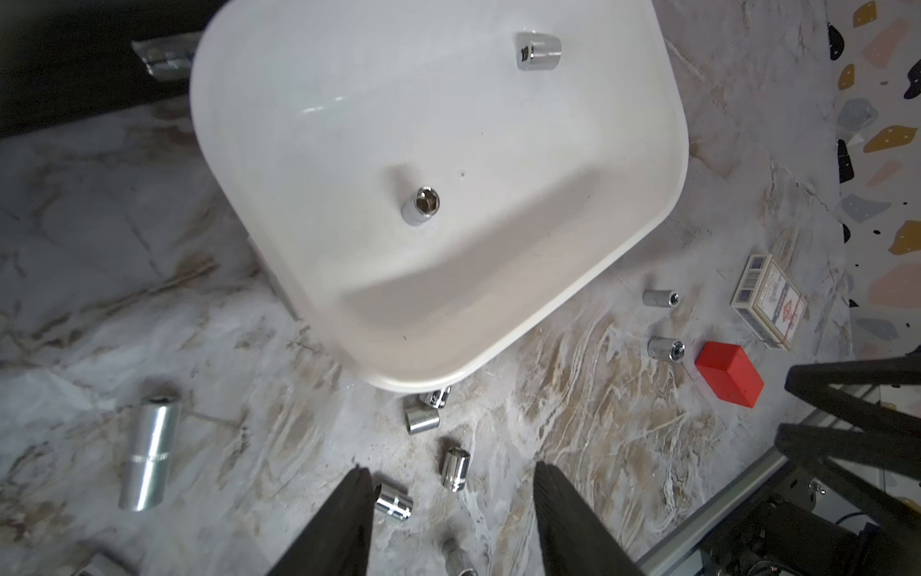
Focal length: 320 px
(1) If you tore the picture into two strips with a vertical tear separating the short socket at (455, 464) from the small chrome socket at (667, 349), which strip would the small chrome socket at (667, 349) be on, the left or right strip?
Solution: right
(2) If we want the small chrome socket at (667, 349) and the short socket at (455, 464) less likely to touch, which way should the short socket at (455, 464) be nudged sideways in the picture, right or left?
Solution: left
